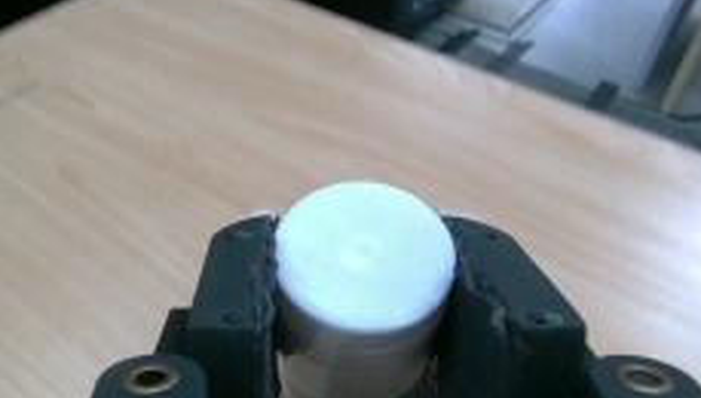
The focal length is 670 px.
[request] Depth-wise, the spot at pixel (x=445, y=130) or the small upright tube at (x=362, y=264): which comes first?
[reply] The small upright tube at (x=362, y=264) is nearer.
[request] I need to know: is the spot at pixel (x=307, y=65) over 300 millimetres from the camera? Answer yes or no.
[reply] Yes.
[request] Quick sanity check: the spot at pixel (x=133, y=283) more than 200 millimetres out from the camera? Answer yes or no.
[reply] Yes.
